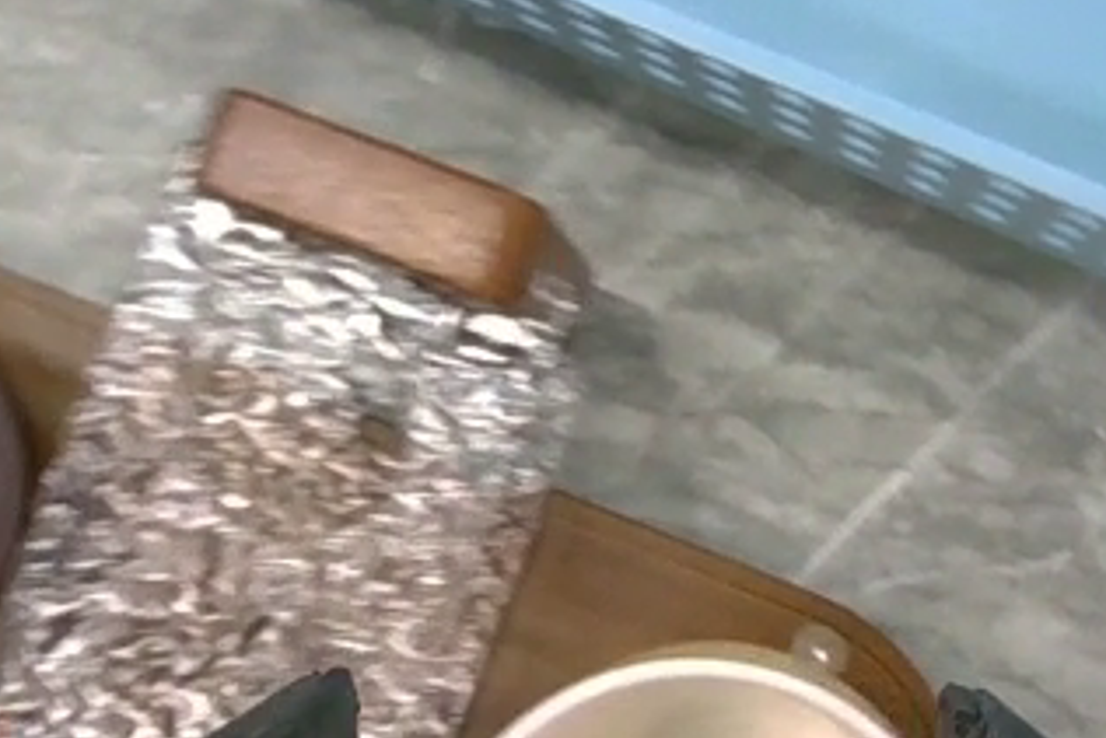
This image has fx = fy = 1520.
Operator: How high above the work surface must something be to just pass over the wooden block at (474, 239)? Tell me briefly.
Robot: It reaches 9.5 centimetres.
